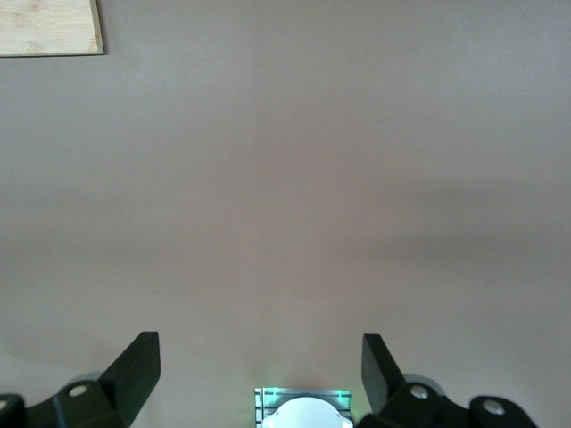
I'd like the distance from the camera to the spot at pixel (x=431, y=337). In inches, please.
about 25.6 in
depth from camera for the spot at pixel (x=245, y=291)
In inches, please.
about 25.2 in
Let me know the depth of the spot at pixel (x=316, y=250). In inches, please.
about 23.9 in
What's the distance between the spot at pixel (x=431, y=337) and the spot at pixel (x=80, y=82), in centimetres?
about 75.3 cm
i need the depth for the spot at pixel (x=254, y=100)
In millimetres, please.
about 537 mm
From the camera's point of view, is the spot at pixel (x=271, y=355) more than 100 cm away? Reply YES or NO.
NO
